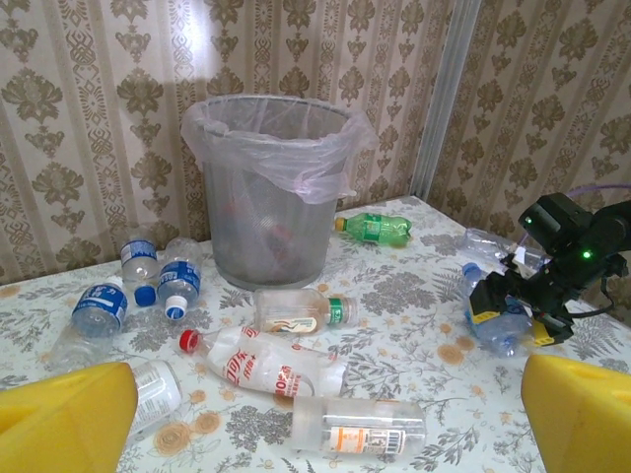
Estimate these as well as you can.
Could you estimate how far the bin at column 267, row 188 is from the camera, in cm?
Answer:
54.4
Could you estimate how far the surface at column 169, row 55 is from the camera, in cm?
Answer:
59.8
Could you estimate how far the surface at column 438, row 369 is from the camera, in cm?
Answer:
56.7
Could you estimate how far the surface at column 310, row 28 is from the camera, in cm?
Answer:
70.4
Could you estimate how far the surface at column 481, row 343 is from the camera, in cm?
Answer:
62.0
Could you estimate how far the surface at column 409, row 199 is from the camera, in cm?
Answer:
104.4
